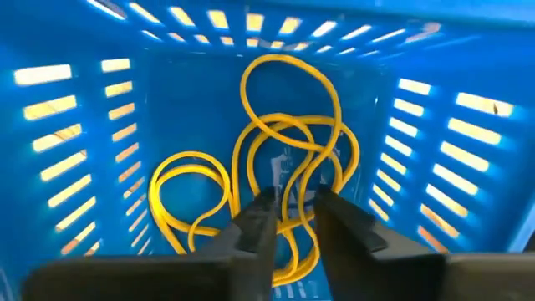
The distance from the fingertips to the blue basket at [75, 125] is 0.077 m.
